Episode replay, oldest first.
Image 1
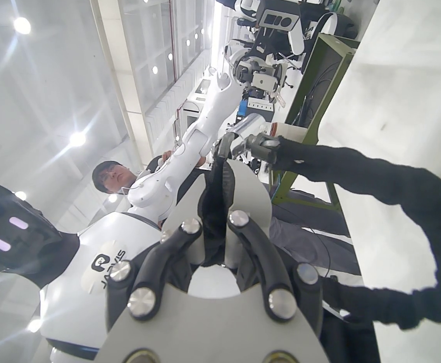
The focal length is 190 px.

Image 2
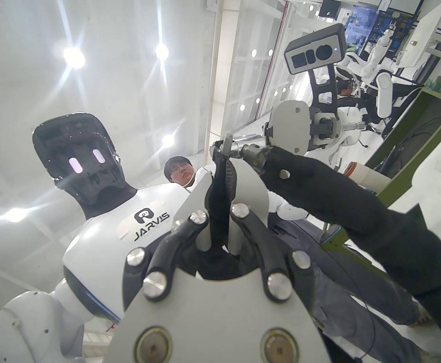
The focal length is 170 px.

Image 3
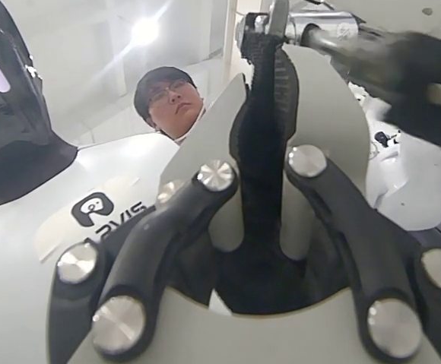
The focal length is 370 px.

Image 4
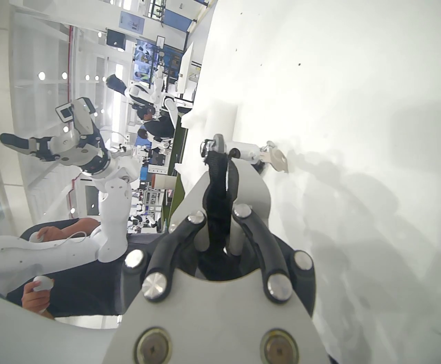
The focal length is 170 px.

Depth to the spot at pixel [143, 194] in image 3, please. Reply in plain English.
From the lens, the spot at pixel [143, 194] in image 3 is about 370 mm away.
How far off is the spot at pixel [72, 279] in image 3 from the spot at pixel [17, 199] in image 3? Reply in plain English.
Measured in 3D, the distance from the spot at pixel [17, 199] in image 3 to the spot at pixel [72, 279] in image 3 is 352 mm.
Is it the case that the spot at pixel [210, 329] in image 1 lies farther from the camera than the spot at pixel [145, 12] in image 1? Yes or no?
no
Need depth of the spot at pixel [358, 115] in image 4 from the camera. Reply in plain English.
The depth of the spot at pixel [358, 115] in image 4 is 115 mm.
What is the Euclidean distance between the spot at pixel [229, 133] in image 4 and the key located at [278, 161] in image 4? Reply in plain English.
The segment joining the spot at pixel [229, 133] in image 4 and the key located at [278, 161] in image 4 has a length of 142 mm.
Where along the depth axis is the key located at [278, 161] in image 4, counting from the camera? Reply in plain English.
The scene depth at the key located at [278, 161] in image 4 is 167 mm.
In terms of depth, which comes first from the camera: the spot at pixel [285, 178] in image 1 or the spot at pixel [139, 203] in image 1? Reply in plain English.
In the comparison between the spot at pixel [285, 178] in image 1 and the spot at pixel [139, 203] in image 1, the closer to the camera is the spot at pixel [139, 203] in image 1.
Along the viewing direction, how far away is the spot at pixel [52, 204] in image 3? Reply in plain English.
Looking through the camera, the spot at pixel [52, 204] in image 3 is about 363 mm away.
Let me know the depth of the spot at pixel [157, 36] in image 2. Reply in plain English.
The spot at pixel [157, 36] in image 2 appears at a camera distance of 3411 mm.
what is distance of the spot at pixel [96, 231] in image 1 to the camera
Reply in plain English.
The estimated depth of the spot at pixel [96, 231] in image 1 from the camera is 420 mm.
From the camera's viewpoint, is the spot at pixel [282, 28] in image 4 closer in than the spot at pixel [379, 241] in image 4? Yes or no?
no
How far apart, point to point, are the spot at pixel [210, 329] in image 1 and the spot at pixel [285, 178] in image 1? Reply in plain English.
The actual distance between the spot at pixel [210, 329] in image 1 and the spot at pixel [285, 178] in image 1 is close to 856 mm.
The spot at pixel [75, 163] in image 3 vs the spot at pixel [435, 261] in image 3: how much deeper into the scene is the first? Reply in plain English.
With the spot at pixel [435, 261] in image 3 set to zero depth, the spot at pixel [75, 163] in image 3 sits at 344 mm.
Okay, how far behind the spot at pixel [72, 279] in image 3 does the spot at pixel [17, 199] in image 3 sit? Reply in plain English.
The distance from the camera to the spot at pixel [17, 199] in image 3 exceeds that to the spot at pixel [72, 279] in image 3 by 309 mm.
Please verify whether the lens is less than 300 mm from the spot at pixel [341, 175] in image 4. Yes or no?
yes
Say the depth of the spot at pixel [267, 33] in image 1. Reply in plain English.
The depth of the spot at pixel [267, 33] in image 1 is 331 mm.
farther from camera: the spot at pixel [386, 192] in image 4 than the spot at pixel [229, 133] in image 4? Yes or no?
no
